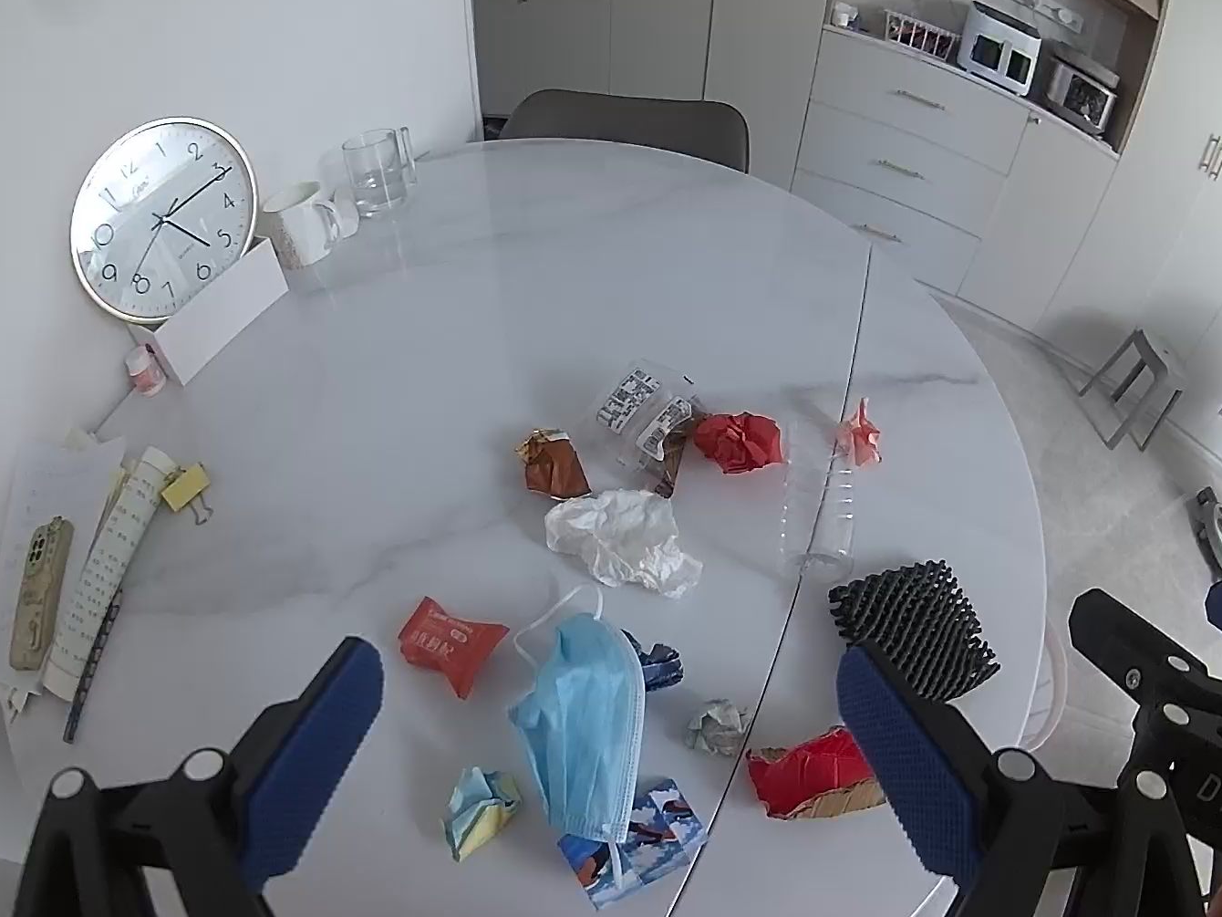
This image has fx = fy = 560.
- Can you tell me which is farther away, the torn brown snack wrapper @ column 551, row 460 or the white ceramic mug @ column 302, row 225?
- The white ceramic mug sits farther back.
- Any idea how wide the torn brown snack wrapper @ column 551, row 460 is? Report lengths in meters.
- Maybe 0.046m.
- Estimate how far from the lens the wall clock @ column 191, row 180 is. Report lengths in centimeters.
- The depth is 44.5cm.
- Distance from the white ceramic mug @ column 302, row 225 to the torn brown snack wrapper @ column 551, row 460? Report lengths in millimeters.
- Around 510mm.
